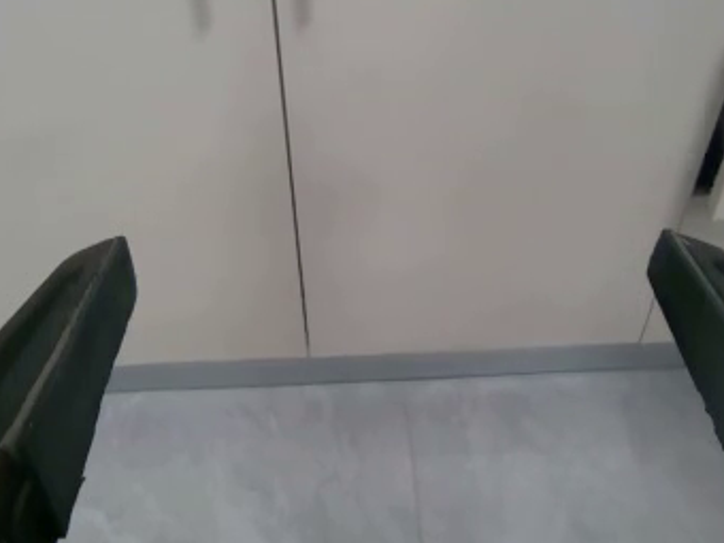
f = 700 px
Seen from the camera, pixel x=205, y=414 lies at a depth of 0.950 m.
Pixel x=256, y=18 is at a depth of 0.582 m.
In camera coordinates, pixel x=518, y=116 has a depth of 0.665 m.
